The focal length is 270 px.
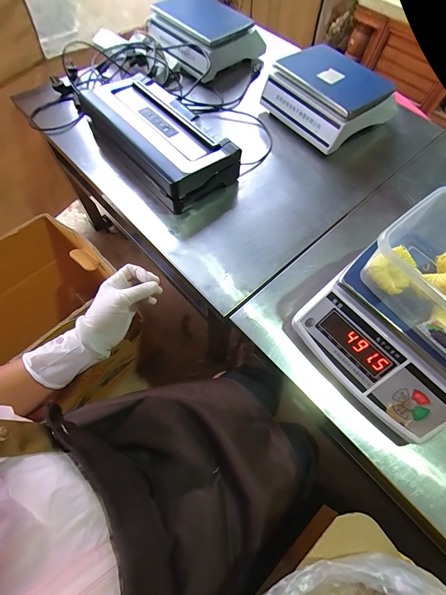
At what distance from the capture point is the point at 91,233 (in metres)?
1.258

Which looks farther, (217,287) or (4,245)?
(4,245)

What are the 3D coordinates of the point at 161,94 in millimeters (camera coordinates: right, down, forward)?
(-171, -569, 762)

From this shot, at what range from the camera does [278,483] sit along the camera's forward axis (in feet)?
1.425

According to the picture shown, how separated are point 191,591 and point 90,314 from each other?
1.268ft

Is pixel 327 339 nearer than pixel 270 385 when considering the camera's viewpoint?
Yes

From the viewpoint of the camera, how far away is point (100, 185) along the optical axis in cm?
75.5

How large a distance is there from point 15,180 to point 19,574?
42.29 inches

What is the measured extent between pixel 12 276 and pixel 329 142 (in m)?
0.889

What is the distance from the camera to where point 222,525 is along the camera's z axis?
404 millimetres

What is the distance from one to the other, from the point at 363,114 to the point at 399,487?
2.601ft

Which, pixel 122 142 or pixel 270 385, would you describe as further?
pixel 122 142

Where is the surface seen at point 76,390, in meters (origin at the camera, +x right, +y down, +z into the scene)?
(-0.402, 0.255, 0.745)

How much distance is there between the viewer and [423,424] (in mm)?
414

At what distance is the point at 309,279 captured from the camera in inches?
22.64

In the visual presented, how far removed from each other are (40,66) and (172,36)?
399 millimetres

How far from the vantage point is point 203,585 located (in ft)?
1.192

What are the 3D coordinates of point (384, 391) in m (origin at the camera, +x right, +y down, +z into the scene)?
(0.259, 0.150, 0.435)

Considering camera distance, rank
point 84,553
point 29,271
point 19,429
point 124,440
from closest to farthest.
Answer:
1. point 84,553
2. point 19,429
3. point 124,440
4. point 29,271

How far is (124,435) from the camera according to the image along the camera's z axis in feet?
1.389

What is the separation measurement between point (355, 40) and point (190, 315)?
6.345 ft

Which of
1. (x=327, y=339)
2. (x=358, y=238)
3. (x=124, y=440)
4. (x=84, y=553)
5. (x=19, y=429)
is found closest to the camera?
(x=84, y=553)

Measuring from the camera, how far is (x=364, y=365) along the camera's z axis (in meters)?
0.448
